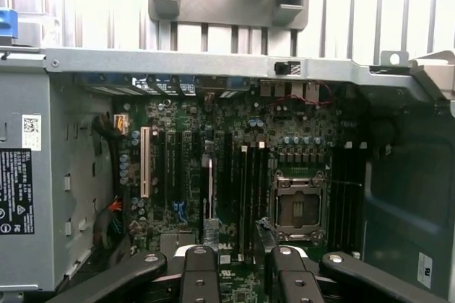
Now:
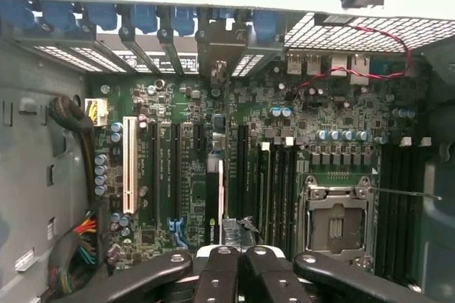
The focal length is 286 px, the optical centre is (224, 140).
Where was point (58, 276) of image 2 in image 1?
[100, 237]
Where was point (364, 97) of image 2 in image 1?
[319, 111]
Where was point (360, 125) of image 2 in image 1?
[316, 132]
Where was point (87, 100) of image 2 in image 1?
[115, 116]
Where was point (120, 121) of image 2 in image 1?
[138, 130]
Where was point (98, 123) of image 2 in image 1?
[123, 132]
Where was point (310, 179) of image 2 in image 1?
[279, 173]
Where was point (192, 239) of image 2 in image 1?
[190, 217]
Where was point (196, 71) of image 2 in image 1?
[194, 93]
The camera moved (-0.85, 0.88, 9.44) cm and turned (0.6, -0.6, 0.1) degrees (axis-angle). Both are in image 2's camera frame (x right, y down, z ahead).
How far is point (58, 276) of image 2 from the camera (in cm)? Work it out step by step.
Same point in image 1: (100, 237)
Lens distortion: small
With the camera's turn undone = (100, 237) rotated by (-0.6, 0.6, -0.1) degrees = (103, 240)
Disparity in x = 103 - 58 = 45 px
Pixels from centre = 103 - 224 = -121 px
Depth = (focal length * move right - pixels from centre * move ahead) / disparity = (286 * (-0.85) - (-121) * 9.44) / 45 = (-243.1 - (-1142.24)) / 45 = 899.14 / 45 = 20.0 cm
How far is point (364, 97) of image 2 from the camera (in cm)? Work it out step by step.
Same point in image 1: (319, 111)
Lens distortion: small
With the camera's turn undone = (319, 111) rotated by (-0.6, 0.6, -0.1) degrees = (322, 114)
Disparity in x = 322 - 364 = -42 px
Pixels from centre = 322 - 224 = 98 px
Depth = (focal length * move right - pixels from centre * move ahead) / disparity = (286 * (-0.85) - 98 * 9.44) / (-42) = (-243.1 - 925.12) / (-42) = -1168.22 / (-42) = 27.8 cm
